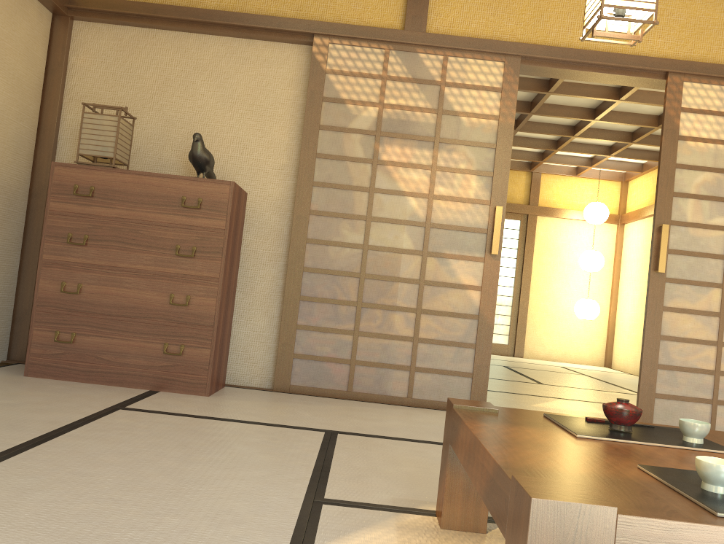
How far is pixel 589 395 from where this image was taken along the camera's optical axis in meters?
5.66

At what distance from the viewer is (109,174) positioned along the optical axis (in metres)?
3.59

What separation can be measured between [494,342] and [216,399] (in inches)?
282

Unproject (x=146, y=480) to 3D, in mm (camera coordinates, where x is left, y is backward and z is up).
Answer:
(653, -1962, -633)

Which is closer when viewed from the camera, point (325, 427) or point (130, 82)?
point (325, 427)

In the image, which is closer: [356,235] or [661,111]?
[356,235]

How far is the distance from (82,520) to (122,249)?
219cm

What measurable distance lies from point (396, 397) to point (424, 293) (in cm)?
67

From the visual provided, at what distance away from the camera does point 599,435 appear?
1.59m

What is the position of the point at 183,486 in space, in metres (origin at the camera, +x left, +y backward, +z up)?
(0.54, -1.95, -0.64)

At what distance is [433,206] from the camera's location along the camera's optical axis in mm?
4056

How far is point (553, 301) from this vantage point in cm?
1002

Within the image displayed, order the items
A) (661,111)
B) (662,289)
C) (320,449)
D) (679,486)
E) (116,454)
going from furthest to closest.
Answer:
1. (661,111)
2. (662,289)
3. (320,449)
4. (116,454)
5. (679,486)

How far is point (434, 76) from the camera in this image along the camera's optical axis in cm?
409

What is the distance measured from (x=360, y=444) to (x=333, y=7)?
2861 mm

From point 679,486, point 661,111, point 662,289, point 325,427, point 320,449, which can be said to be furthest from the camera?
point 661,111

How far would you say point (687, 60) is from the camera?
4188 mm

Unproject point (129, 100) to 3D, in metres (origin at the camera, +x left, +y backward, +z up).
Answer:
(1.51, -4.20, 1.11)

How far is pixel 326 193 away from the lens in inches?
160

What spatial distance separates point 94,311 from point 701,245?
3649 mm

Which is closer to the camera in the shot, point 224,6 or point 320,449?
point 320,449

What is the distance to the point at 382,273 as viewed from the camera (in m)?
4.04

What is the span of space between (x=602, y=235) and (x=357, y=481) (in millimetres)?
8817
